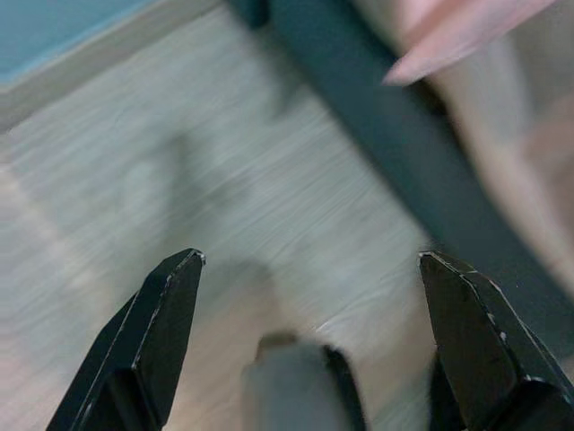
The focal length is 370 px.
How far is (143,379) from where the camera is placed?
0.07 metres

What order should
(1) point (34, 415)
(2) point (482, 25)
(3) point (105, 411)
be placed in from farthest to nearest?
(1) point (34, 415), (2) point (482, 25), (3) point (105, 411)

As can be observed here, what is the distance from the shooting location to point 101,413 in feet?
0.20

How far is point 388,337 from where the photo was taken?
54.5 cm

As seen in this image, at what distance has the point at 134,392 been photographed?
0.224 feet

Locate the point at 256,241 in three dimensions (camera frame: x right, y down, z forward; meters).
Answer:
(-0.053, 0.044, 0.582)

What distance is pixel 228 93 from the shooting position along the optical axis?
0.66 metres

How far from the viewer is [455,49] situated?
0.20 m

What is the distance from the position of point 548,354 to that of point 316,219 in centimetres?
52.6

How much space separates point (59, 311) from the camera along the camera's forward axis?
54.0cm

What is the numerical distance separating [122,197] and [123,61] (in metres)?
0.24

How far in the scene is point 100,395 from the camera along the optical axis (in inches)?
2.42

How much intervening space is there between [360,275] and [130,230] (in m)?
0.37

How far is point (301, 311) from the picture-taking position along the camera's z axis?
554mm

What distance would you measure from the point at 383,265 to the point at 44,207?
553mm

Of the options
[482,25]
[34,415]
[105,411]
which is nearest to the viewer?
[105,411]

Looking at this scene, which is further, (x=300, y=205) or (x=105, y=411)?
(x=300, y=205)

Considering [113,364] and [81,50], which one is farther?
[81,50]

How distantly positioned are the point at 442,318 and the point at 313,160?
540 millimetres

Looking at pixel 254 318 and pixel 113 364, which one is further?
pixel 254 318

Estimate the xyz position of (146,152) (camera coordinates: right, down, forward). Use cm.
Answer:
(-24.3, -10.5, 62.2)

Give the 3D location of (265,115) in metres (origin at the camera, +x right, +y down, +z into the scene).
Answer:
(-0.042, -0.174, 0.648)

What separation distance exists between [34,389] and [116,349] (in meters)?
0.59
